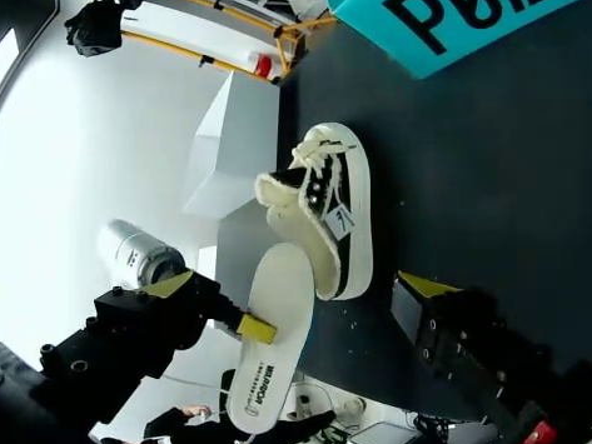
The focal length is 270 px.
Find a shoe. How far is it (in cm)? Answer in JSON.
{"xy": [334, 208], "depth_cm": 31.6}
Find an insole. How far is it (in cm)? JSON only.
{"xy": [280, 287], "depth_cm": 28.7}
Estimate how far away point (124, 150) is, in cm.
154.9
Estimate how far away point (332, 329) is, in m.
0.34
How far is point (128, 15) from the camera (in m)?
1.62
